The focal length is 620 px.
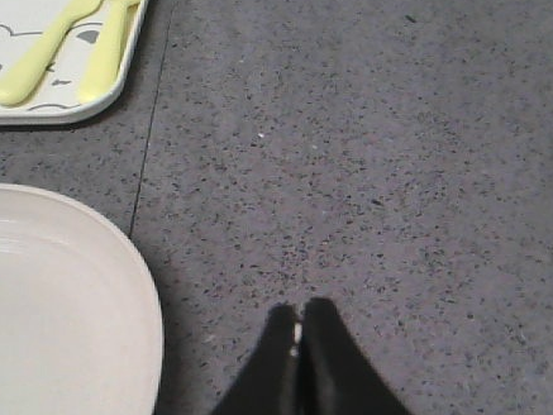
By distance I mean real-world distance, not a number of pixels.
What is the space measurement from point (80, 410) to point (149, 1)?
0.311m

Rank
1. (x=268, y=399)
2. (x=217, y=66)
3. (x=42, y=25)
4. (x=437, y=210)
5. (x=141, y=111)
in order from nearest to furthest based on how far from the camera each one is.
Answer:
(x=268, y=399)
(x=437, y=210)
(x=141, y=111)
(x=217, y=66)
(x=42, y=25)

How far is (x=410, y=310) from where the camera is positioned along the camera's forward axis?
277mm

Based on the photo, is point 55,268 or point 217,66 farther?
point 217,66

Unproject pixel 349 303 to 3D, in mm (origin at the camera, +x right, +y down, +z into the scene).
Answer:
(33, 43, 281)

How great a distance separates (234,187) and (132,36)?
0.143 m

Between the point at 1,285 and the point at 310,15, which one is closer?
the point at 1,285

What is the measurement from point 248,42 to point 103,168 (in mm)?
142

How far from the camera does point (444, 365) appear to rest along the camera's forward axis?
0.259m

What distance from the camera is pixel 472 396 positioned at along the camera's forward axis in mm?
250

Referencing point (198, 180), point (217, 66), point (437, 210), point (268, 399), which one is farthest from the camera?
point (217, 66)

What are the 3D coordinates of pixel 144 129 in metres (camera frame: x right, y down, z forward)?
(-0.077, -0.046, 0.365)

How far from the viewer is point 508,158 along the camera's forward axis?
1.107 feet

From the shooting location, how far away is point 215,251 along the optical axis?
0.304 metres

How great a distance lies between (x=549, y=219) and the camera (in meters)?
0.308

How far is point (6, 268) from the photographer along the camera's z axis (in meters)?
0.298

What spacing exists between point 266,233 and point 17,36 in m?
0.245

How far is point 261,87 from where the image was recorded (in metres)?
0.388

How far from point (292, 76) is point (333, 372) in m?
0.325

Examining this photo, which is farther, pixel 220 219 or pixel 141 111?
pixel 141 111

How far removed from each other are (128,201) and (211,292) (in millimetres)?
75

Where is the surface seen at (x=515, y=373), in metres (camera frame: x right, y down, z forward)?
(0.097, 0.068, 0.256)

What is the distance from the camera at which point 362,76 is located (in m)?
0.392
